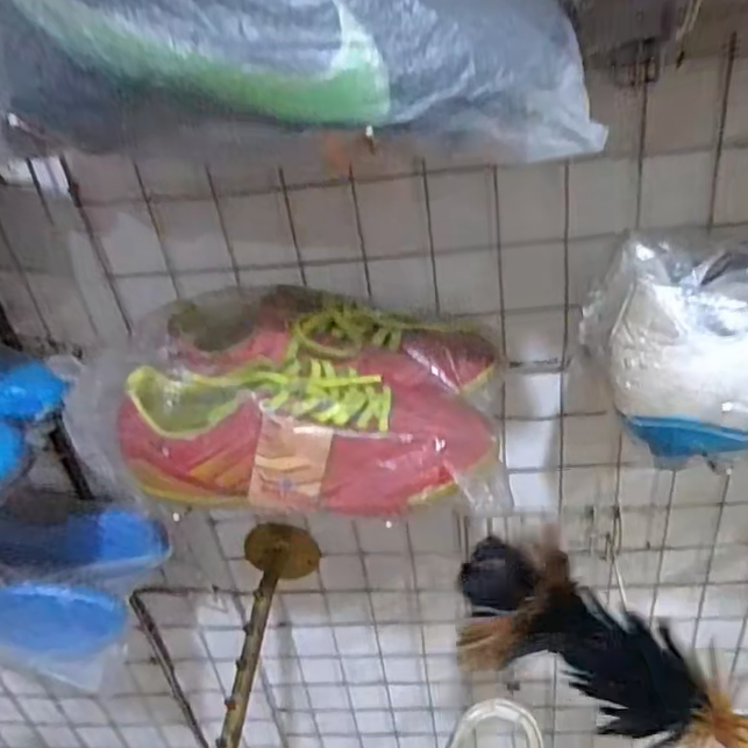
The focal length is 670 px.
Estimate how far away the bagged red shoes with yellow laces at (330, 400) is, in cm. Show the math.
Endpoints: (114, 422), (498, 435)
Real span ≈ 24.4 cm
Apparent span = √((498 - 114)² + (435 - 422)²) = 384 px
Distance = focal length × real span / apparent span = 670 × 24.4 / 384 = 42.6 cm
